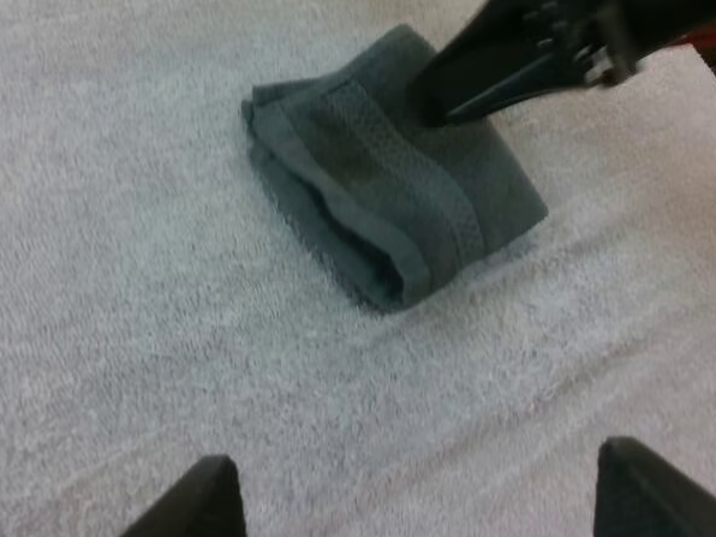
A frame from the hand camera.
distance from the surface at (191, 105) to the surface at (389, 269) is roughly 13.0 centimeters
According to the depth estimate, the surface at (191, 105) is 37.5 centimeters from the camera.
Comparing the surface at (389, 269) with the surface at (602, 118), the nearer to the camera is the surface at (389, 269).
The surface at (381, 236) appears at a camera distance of 36.4 centimeters.
